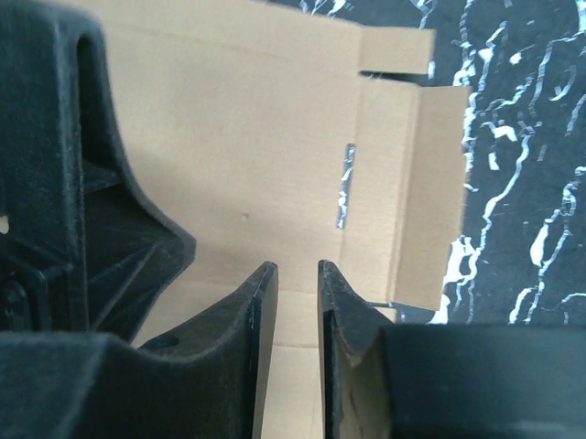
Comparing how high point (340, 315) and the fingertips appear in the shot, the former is lower.
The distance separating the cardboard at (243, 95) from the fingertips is 4.6 inches.
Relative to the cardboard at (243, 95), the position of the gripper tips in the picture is lower.
